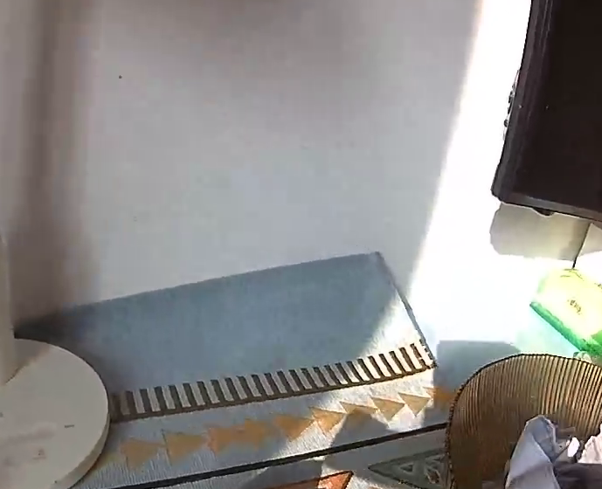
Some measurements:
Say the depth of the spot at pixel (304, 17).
Approx. 37.9 centimetres

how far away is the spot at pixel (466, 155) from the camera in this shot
Approx. 50.1 centimetres

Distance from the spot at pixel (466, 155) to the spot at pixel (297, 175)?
Approx. 17.9 centimetres

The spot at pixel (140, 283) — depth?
Approx. 40.5 centimetres

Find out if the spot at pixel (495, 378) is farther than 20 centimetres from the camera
Yep

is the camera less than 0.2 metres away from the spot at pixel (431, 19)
Nope

